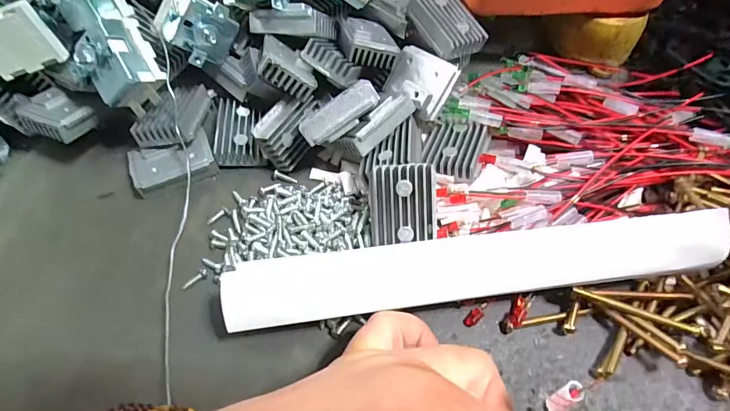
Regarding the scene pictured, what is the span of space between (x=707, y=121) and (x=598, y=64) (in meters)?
0.077

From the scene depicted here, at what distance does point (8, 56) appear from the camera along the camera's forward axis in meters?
0.222

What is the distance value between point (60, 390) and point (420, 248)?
0.585 ft

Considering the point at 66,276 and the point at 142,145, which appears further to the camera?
the point at 142,145

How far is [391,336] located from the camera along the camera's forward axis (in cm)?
16.2

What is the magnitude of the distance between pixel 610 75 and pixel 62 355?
1.197 ft

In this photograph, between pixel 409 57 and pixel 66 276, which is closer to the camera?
pixel 66 276

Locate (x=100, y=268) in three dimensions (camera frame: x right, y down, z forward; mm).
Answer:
(-139, 33, 216)

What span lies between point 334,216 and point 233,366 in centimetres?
8.8

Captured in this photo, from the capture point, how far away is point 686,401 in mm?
178

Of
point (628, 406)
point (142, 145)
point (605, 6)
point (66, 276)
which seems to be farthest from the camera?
point (605, 6)

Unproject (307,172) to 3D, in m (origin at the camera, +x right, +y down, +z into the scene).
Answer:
(-0.035, -0.020, 0.249)

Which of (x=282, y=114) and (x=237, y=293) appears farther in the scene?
(x=282, y=114)

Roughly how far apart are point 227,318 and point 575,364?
158mm

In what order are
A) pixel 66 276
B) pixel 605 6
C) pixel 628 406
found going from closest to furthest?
pixel 628 406 → pixel 66 276 → pixel 605 6

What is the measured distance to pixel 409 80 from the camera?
0.247m

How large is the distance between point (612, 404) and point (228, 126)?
0.247 meters

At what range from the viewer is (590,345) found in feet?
0.635

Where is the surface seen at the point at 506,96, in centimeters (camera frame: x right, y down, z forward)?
(9.0, -6.9, 26.1)

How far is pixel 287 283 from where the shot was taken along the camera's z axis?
197mm

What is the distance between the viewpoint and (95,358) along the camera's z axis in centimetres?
19.3

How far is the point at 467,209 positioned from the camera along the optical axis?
8.78 inches

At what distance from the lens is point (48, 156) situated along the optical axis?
26.0cm
